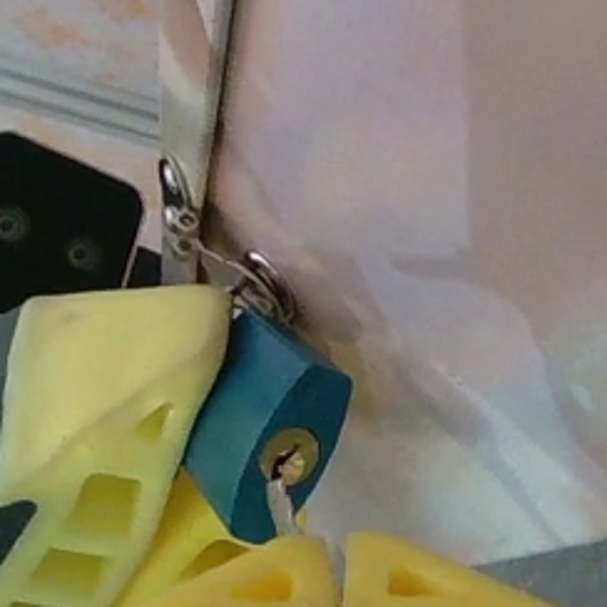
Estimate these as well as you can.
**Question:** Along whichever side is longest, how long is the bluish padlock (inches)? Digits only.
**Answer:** 1.1

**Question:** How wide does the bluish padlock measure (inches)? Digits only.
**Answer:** 0.7

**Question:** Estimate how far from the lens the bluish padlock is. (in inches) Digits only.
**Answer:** 4.9

